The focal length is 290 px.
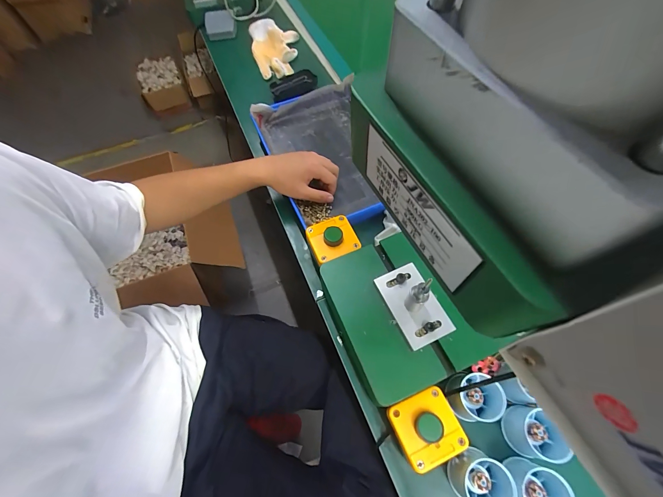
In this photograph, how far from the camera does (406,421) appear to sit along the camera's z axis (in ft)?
1.06

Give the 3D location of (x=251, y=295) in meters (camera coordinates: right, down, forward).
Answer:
(-0.350, 0.204, 1.277)

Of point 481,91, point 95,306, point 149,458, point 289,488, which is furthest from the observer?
point 289,488

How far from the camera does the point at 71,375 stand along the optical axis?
25.8cm

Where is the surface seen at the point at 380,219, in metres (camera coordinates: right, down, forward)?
(0.085, -0.052, 0.512)

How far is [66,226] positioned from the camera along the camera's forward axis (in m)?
0.28

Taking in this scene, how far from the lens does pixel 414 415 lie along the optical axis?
0.33 metres

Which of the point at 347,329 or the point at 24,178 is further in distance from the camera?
the point at 347,329

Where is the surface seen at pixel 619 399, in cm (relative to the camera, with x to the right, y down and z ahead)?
(8.7, 4.6, 8.8)

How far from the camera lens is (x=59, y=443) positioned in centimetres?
23.5

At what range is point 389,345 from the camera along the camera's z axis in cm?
35.4

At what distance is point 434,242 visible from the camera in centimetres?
12.3

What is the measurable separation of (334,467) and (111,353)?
12.85 inches

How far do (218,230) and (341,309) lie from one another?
75.5cm

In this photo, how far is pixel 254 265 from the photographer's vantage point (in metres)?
1.31

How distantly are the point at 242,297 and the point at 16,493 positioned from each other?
96.9 centimetres

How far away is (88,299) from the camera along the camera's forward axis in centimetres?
29.0

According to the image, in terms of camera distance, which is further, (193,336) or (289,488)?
(193,336)

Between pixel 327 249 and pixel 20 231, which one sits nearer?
pixel 20 231

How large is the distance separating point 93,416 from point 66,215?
0.20m

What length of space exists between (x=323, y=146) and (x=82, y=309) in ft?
1.54

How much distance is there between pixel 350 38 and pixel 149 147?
52.89 inches

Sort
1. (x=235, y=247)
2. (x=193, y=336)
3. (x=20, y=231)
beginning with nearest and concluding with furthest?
(x=20, y=231) → (x=193, y=336) → (x=235, y=247)
